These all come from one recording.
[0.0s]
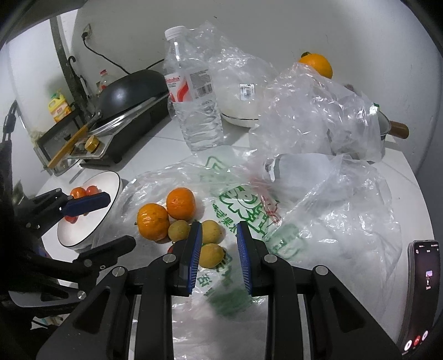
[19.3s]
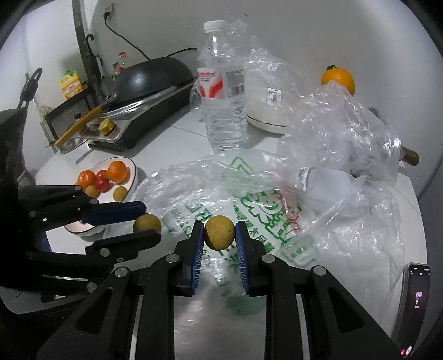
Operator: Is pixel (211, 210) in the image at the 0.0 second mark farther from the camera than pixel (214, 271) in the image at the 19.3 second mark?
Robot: yes
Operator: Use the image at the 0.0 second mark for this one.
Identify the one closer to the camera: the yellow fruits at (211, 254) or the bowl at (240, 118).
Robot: yellow fruits
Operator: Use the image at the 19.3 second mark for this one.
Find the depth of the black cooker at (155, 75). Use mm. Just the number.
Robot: 403
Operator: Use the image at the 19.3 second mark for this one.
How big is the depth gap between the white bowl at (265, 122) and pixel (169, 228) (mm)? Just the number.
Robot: 96
